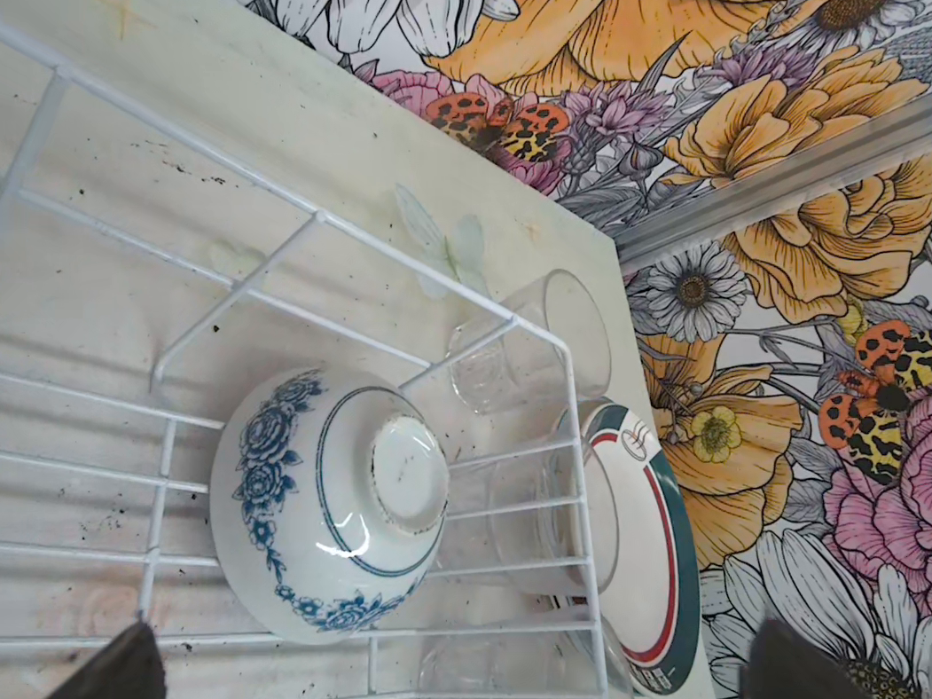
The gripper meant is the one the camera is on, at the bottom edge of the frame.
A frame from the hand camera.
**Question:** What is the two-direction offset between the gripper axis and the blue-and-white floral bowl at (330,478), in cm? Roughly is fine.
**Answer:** 5 left; 6 down

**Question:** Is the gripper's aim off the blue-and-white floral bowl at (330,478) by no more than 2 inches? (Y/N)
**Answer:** N

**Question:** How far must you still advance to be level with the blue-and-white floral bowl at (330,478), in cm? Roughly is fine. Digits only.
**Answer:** 12

